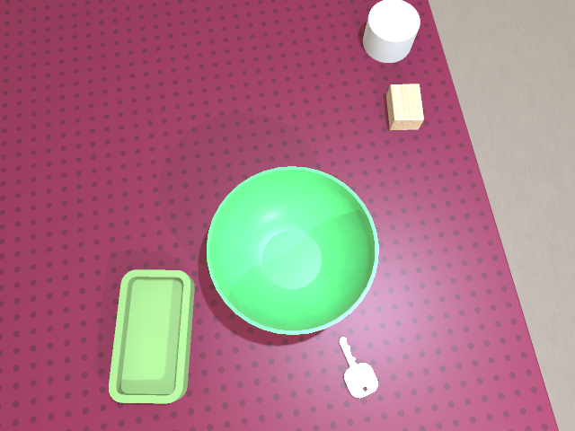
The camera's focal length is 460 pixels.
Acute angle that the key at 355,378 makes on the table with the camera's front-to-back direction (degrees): 24
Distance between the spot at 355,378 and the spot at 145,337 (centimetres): 19.6
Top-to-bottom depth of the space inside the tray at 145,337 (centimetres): 1.3
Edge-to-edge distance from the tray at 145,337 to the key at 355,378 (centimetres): 13.8
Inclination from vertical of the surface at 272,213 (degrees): 49
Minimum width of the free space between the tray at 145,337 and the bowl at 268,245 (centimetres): 3.3
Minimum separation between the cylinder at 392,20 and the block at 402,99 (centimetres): 4.2
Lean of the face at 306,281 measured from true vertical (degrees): 88
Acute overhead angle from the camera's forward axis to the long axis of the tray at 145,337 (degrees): 0
